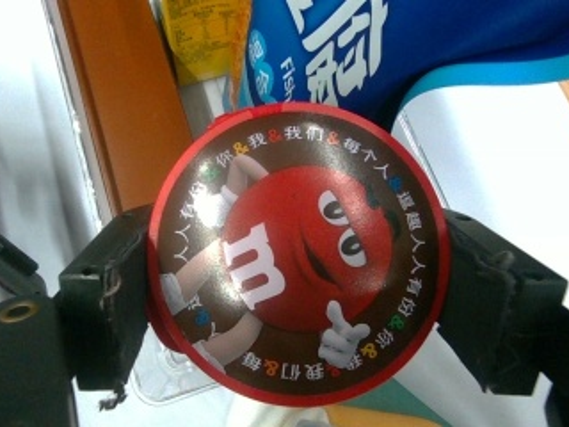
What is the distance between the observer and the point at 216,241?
0.282 feet

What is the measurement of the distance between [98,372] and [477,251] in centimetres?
7.8

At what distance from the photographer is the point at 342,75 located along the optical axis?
0.392 feet

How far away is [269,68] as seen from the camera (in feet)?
0.507

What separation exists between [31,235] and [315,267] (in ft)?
0.700

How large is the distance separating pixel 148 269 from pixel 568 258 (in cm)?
29.9

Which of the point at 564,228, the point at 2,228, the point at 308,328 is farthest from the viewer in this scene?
the point at 564,228

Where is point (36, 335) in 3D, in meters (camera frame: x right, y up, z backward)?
(-0.038, -0.019, -0.056)

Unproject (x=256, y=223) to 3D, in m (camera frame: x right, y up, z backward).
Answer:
(-0.006, -0.002, -0.087)

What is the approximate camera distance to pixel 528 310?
0.071 metres

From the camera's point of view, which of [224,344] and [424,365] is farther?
[424,365]

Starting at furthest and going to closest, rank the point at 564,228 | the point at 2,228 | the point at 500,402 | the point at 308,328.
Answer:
the point at 564,228 → the point at 500,402 → the point at 2,228 → the point at 308,328

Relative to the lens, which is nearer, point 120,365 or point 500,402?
point 120,365

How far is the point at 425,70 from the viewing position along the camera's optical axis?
92mm

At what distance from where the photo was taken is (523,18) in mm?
75

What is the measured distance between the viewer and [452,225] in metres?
0.092

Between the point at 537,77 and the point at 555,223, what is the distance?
0.840 feet

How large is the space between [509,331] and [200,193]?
66mm

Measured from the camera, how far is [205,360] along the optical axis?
0.083 metres

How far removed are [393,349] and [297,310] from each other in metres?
0.023

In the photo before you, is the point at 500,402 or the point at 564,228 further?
the point at 564,228

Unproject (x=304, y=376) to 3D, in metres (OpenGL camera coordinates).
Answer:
(0.004, -0.035, -0.085)

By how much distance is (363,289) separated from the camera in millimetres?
88
